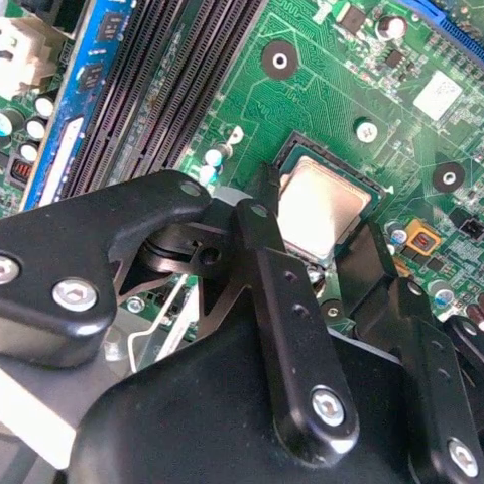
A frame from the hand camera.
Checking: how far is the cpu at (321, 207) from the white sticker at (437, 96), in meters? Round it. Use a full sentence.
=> The distance from the cpu at (321, 207) to the white sticker at (437, 96) is 0.05 m.
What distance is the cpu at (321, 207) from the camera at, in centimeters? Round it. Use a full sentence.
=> The cpu at (321, 207) lies at roughly 15 cm from the camera.
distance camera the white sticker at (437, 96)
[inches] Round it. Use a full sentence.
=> In camera coordinates, the white sticker at (437, 96) has a depth of 5 in.
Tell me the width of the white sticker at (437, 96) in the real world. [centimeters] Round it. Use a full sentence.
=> The breadth of the white sticker at (437, 96) is about 1 cm.
